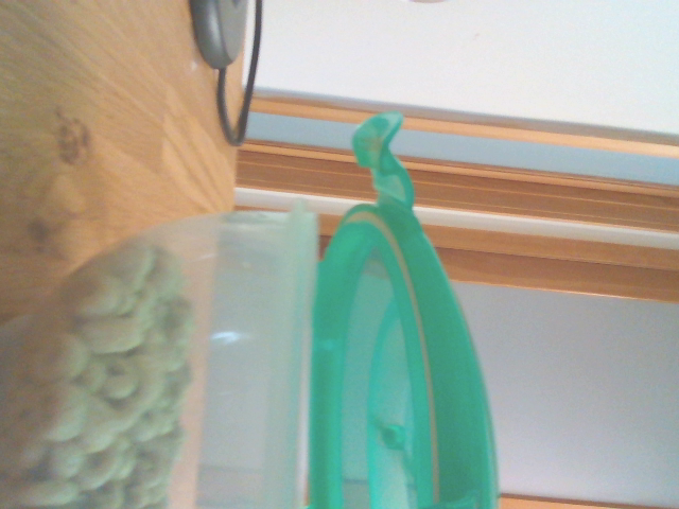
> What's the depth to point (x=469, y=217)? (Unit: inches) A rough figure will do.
85 in.
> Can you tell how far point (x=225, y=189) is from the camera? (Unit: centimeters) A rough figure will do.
Somewhere near 55 cm.
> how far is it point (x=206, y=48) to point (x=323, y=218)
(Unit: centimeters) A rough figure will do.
Best guess: 190 cm.
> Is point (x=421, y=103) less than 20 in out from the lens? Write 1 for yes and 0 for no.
0
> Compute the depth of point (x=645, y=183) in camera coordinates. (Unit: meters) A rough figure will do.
Looks like 2.00 m.
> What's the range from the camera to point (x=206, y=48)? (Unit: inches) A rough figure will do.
Around 16 in.
